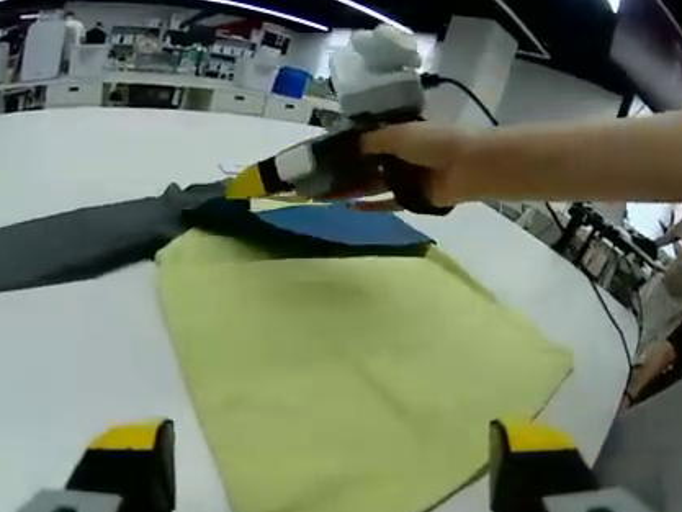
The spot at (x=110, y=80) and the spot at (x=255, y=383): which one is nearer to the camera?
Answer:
spot at (x=255, y=383)
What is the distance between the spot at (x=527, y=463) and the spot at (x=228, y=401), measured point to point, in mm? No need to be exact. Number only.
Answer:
159
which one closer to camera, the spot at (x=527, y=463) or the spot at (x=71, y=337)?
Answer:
spot at (x=527, y=463)
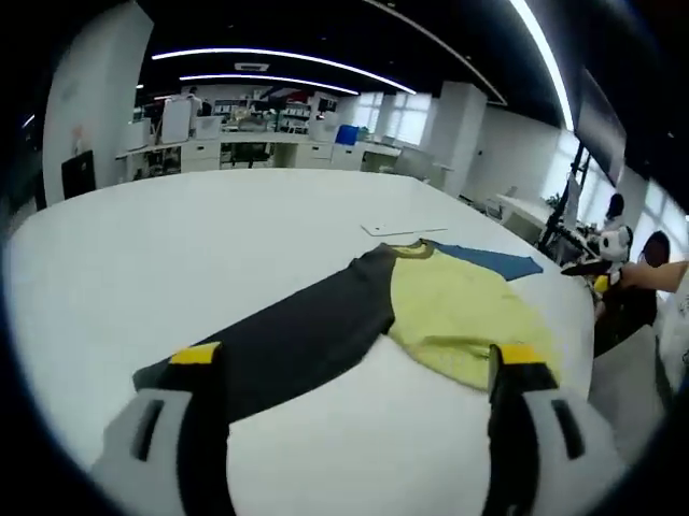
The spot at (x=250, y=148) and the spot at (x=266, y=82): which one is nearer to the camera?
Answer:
spot at (x=250, y=148)
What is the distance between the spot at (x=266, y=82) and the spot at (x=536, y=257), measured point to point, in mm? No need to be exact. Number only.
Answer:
7210
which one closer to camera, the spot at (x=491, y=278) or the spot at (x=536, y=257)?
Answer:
spot at (x=491, y=278)
